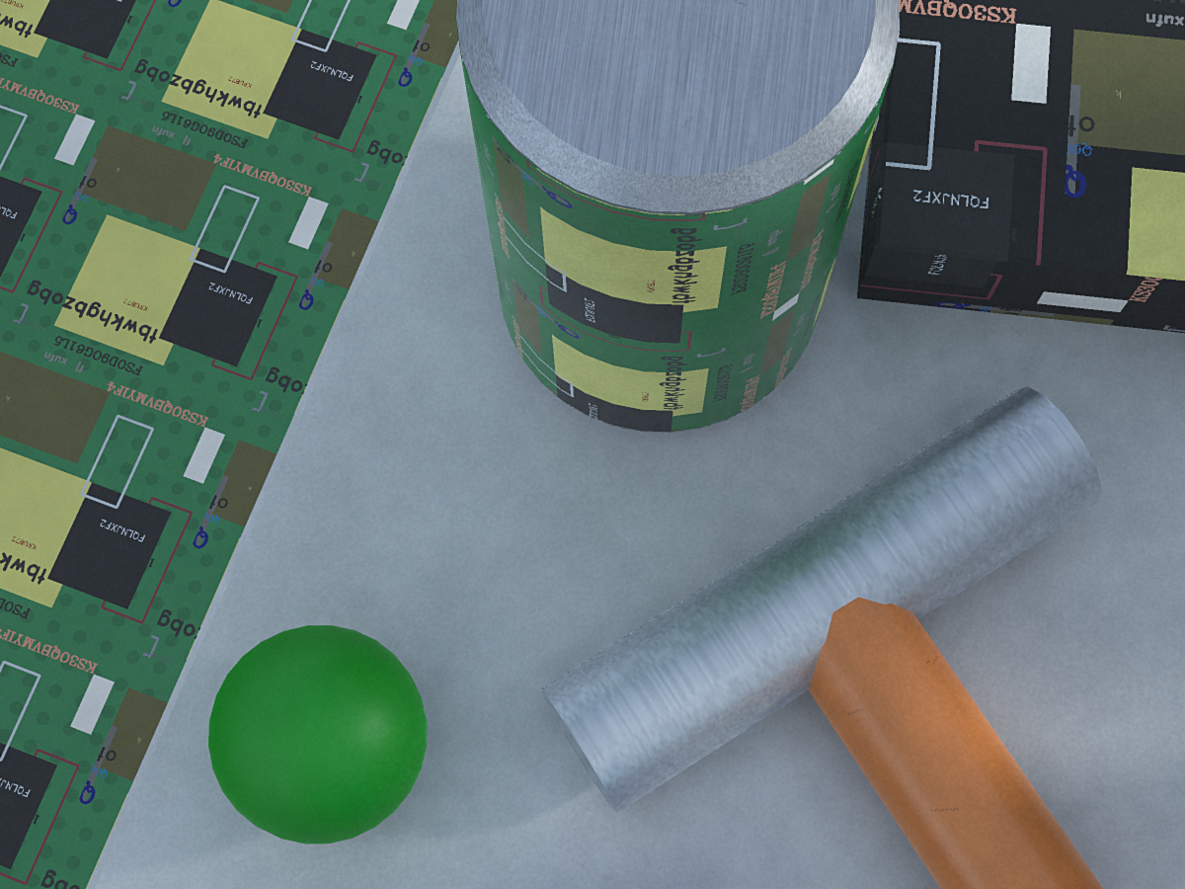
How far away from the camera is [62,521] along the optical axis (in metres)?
1.324

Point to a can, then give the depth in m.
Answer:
[670, 188], 0.283 m

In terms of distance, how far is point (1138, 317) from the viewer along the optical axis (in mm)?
397

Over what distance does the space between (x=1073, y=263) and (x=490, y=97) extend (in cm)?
13.9

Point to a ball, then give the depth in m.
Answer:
[317, 734], 0.343 m

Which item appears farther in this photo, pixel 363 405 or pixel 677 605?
pixel 363 405

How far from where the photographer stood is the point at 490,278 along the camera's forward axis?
408mm

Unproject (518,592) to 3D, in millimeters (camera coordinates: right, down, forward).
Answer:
(-15, 29, 390)

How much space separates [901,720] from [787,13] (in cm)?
13.5

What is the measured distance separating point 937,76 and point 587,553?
0.382 ft

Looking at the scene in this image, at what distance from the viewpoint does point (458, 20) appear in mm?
293

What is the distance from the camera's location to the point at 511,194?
309 millimetres

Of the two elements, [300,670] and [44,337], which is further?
[44,337]

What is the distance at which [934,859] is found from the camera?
35.7 centimetres

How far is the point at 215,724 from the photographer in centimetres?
35.3

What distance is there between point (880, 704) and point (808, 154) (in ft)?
0.386

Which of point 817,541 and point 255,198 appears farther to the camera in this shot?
point 255,198

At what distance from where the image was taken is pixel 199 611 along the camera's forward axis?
1.306 metres

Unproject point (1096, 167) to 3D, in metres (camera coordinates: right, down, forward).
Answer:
(0.097, -0.054, 0.381)
